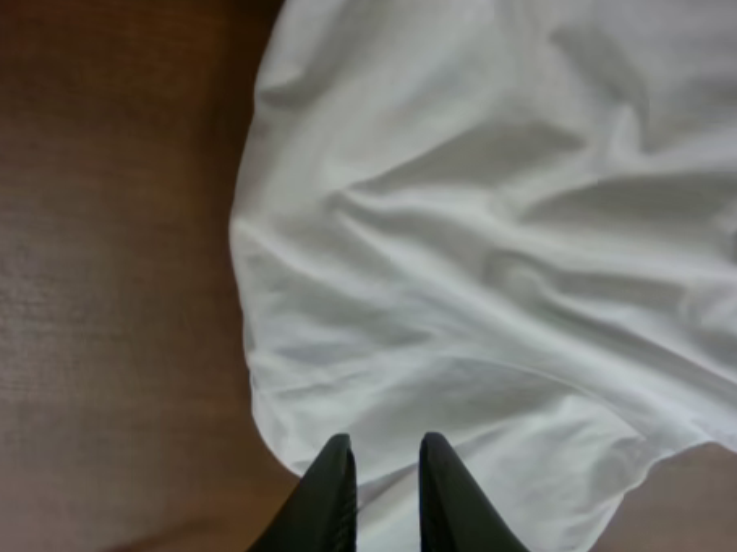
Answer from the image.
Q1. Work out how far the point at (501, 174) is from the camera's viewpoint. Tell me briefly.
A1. Approximately 19.8 cm.

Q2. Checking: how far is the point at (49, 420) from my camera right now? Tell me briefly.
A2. I'd say 24.4 cm.

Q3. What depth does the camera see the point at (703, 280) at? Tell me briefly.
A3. I'd estimate 21.9 cm.

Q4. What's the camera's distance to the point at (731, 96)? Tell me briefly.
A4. That's 18.7 cm.

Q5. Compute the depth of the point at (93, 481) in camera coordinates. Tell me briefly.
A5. The depth is 26.1 cm.

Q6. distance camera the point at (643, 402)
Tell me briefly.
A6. 24.4 cm or so.

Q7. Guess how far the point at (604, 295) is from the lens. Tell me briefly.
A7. I'd estimate 22.1 cm.

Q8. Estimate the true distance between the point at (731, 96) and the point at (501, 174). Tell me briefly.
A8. Around 8.9 cm, point to point.

